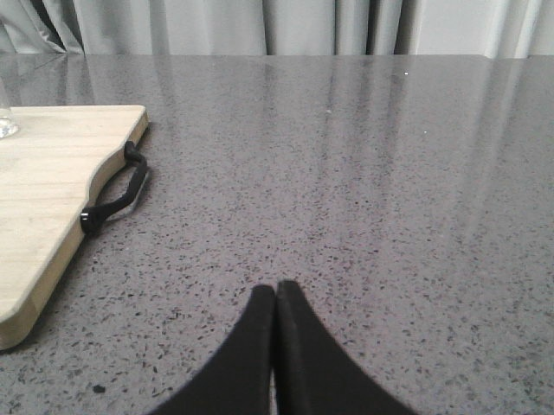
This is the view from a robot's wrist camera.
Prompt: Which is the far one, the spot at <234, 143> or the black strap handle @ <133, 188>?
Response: The spot at <234, 143>

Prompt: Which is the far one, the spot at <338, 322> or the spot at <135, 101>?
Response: The spot at <135, 101>

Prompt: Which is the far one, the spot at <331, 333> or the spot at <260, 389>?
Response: The spot at <331, 333>

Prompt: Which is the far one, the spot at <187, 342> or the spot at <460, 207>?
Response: The spot at <460, 207>

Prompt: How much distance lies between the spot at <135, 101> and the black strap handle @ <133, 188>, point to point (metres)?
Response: 0.234m

